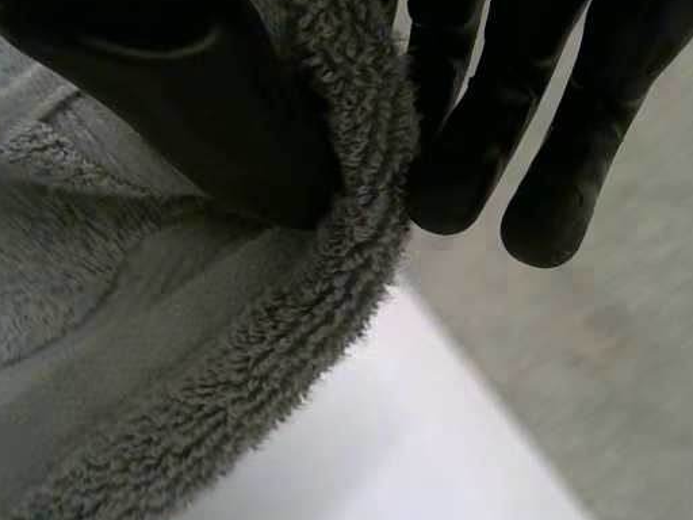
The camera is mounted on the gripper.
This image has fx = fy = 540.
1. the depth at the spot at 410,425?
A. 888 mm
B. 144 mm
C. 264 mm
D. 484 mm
D.
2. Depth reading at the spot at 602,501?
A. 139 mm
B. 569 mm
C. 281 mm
B.
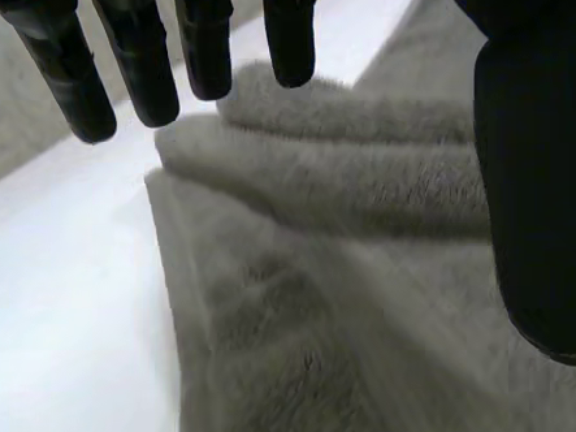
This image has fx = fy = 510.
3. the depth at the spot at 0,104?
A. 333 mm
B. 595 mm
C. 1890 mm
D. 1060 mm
B.
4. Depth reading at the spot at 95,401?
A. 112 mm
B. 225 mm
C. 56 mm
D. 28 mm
B.
